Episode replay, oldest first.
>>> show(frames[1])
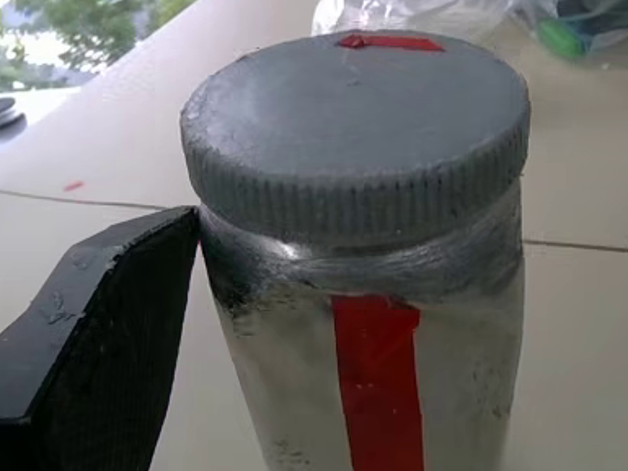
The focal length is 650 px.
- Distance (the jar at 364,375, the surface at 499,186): 2.9cm
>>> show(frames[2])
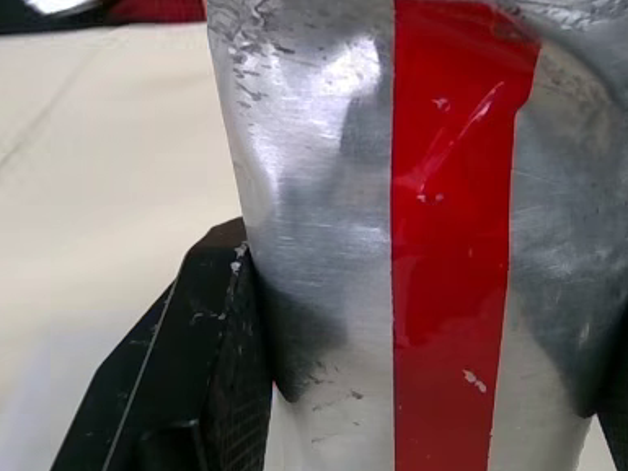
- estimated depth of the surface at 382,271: 6.4cm
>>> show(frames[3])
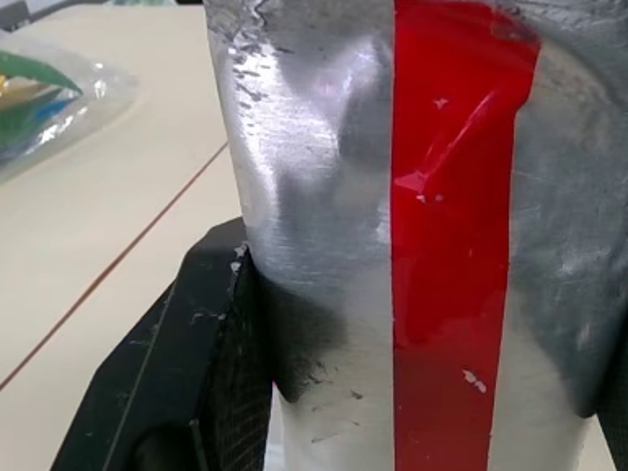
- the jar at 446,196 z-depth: 5.9cm
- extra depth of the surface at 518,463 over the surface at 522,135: 2.3cm
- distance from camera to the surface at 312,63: 5.9cm
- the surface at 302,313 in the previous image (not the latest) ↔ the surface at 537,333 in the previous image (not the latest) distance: 2.6cm
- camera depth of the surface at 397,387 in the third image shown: 7.3cm
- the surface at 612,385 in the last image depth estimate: 7.9cm
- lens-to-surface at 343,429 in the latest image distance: 8.1cm
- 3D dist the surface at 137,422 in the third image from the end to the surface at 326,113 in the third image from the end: 4.5cm
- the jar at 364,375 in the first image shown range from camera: 8.2cm
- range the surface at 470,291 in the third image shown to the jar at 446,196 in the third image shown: 1.1cm
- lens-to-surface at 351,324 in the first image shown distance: 7.6cm
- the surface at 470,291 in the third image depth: 6.4cm
